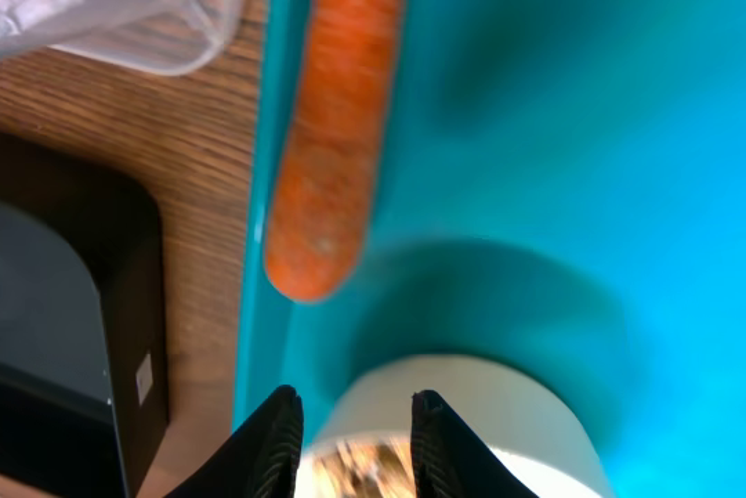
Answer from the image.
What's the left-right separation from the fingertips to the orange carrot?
0.006 m left
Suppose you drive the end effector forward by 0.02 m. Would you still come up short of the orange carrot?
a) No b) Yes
b) Yes
